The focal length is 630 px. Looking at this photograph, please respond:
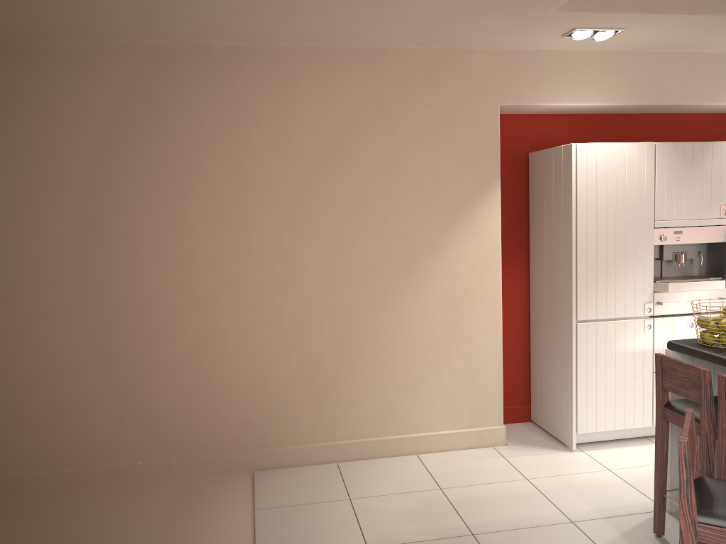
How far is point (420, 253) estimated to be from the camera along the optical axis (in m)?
4.64

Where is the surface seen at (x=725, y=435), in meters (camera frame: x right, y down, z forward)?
(1.69, 0.78, 2.93)

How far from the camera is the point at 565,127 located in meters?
5.22

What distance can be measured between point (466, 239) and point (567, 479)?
1.80m

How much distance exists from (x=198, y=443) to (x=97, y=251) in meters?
1.51

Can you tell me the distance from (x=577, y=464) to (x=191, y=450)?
9.00ft

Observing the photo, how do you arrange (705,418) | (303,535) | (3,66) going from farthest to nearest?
(3,66), (303,535), (705,418)

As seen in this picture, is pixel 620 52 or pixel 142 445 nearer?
pixel 142 445

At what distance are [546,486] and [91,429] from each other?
3.10 metres

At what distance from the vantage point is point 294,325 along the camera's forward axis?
14.8 feet

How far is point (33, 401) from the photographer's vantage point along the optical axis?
13.9ft

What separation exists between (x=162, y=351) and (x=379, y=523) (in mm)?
1876

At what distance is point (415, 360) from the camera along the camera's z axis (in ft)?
15.4

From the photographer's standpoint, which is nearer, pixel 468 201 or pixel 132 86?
pixel 132 86

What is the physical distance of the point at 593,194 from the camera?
4525 millimetres

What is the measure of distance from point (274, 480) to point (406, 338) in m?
1.37

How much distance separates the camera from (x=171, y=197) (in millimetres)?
4296

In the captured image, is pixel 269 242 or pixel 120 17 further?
pixel 269 242

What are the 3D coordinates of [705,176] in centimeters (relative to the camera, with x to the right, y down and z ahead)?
(255, -68, 467)

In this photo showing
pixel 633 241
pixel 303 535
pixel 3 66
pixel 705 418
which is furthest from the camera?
pixel 633 241

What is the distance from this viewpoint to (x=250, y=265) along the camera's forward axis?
14.5ft

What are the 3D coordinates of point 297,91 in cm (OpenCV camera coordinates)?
(-46, -124, 439)

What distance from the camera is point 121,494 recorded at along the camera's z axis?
4241 millimetres
